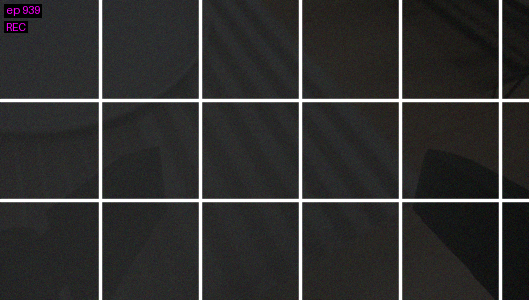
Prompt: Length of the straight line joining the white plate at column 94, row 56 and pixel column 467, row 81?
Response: approx. 12 inches

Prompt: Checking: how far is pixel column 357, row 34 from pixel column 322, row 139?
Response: approx. 5 inches

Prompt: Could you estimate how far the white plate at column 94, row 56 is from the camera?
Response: approx. 9 inches

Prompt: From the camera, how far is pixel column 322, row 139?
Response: approx. 8 inches

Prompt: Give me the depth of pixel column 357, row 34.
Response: approx. 10 inches

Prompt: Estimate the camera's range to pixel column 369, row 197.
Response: approx. 7 inches

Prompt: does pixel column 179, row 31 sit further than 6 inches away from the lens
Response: yep

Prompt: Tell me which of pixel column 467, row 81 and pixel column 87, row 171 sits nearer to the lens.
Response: pixel column 87, row 171

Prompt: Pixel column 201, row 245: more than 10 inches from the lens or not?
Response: nope

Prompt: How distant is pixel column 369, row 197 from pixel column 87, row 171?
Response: approx. 7 inches

